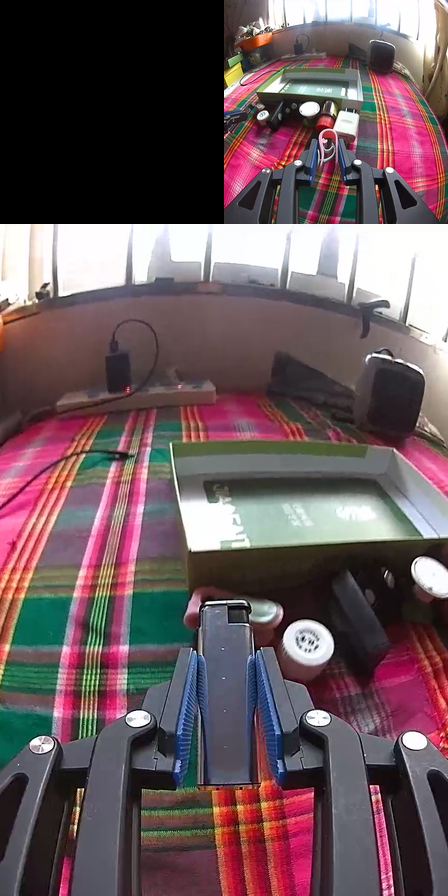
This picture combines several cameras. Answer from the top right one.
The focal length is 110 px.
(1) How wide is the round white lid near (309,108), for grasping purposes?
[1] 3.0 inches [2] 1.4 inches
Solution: [2]
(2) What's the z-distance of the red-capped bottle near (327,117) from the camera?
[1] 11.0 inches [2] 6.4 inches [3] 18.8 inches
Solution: [2]
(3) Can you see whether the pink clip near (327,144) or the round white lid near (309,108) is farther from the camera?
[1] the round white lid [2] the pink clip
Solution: [1]
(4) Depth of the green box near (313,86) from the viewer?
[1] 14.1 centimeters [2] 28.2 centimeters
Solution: [2]
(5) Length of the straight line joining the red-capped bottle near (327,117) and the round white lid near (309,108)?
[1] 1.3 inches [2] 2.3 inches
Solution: [1]
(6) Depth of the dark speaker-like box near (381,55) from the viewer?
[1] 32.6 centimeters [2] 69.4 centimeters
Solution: [1]
